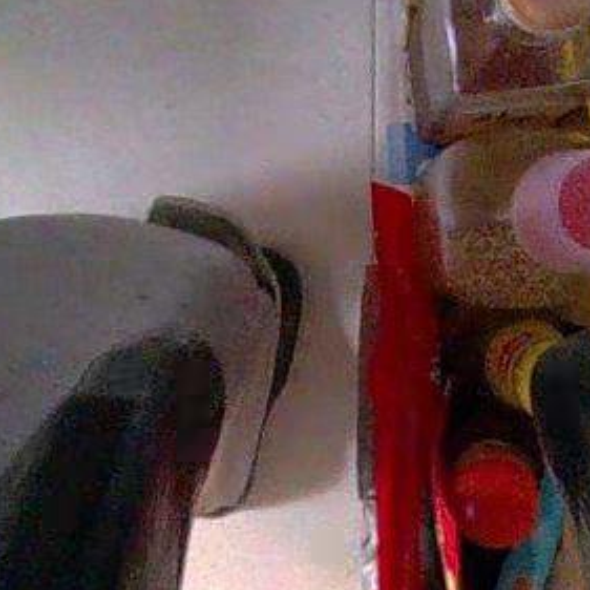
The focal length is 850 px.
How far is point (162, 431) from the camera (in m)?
0.08
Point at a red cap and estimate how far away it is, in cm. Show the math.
Location: (494, 483)
Edge pixels: (495, 441), (495, 549)
Size in the image = 549 - 441 = 108 px
Physical size ≈ 4.2 cm
Distance from the camera = focal length * physical size / size in the image = 850 * 4.2 / 108 = 33.1 cm
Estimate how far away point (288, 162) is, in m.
0.62
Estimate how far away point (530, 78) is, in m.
0.32
